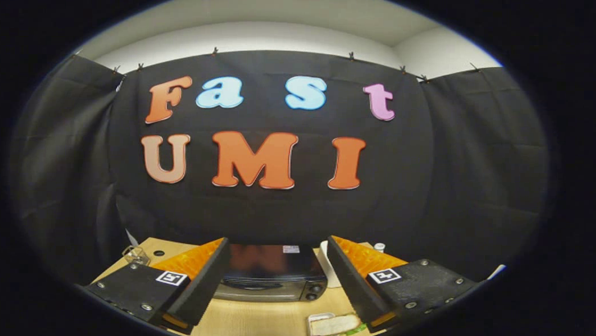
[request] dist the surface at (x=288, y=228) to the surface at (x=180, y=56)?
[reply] They're about 1452 mm apart.
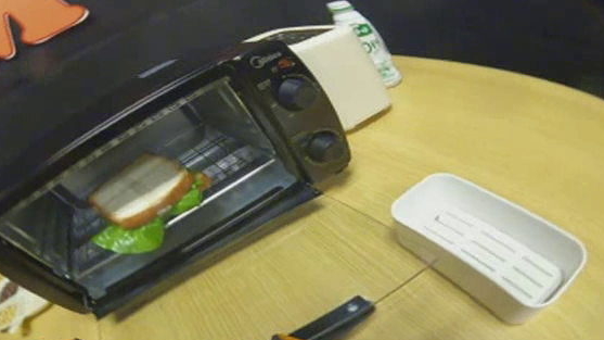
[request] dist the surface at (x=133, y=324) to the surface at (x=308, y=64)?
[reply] They're about 372 mm apart.
